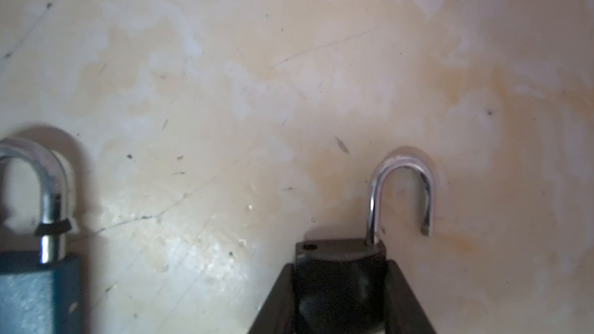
1. right of the claw: the blue padlock @ column 31, row 275? (Y/N)
N.
2. Check: the silver shackle @ column 49, row 227 lies to the left of the end effector? (Y/N)
Y.
3. gripper to the small black padlock @ column 339, row 267 move?? left right up down fwd back
Use meters. Reply in plain English.
Approximately 0.002 metres right, 0.014 metres up and 0.005 metres back.
